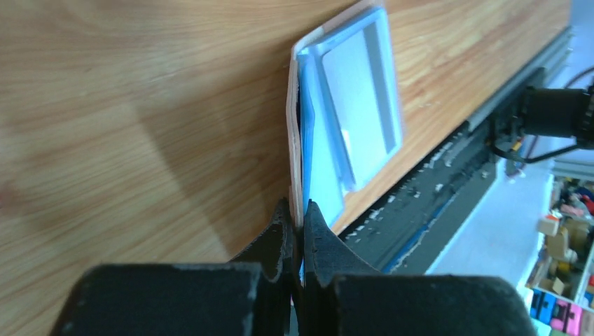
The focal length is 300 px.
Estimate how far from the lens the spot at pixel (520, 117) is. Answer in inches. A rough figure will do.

approximately 16 inches

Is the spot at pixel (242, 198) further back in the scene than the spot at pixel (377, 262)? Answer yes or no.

no

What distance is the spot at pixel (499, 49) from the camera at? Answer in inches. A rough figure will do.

approximately 13 inches

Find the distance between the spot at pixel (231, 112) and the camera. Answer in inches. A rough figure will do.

approximately 5 inches

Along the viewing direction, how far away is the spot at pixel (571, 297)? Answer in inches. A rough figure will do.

approximately 138 inches

